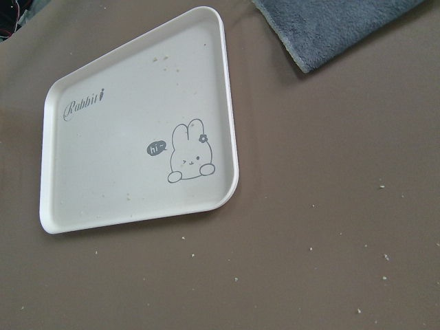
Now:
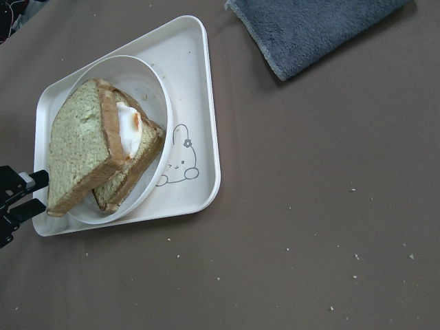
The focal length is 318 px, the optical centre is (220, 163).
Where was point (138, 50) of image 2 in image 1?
[151, 43]
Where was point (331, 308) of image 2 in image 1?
[359, 311]
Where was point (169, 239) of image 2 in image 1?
[183, 238]
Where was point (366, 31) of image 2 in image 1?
[394, 21]
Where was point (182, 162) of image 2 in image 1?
[197, 158]
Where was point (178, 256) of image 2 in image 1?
[193, 255]
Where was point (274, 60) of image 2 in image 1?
[297, 51]
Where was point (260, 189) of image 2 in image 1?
[281, 186]
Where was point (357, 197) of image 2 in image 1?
[386, 194]
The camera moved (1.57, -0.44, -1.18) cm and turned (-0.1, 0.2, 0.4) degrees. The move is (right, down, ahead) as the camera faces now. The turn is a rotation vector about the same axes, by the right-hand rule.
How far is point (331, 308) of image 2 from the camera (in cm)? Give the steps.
In image 1: (359, 311)
Lens distortion: small
Corrected for the turn = (359, 311) rotated by (0.1, -0.2, -0.4) degrees = (359, 309)
Shift in x = 359 - 331 = 28 px
Pixels from centre = 359 - 220 = 139 px
Depth = (focal length × move right - pixels from centre × move ahead) / shift = (318 × 1.57 - 139 × (-1.18)) / 28 = (499.26 - (-164.02)) / 28 = 663.28 / 28 = 23.7 cm
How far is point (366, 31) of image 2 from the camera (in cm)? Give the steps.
In image 1: (394, 21)
Lens distortion: small
Corrected for the turn = (394, 21) rotated by (0.1, -0.2, -0.4) degrees = (392, 19)
Shift in x = 392 - 366 = 26 px
Pixels from centre = 392 - 220 = 172 px
Depth = (focal length × move right - pixels from centre × move ahead) / shift = (318 × 1.57 - 172 × (-1.18)) / 26 = (499.26 - (-202.96)) / 26 = 702.22 / 26 = 27.0 cm
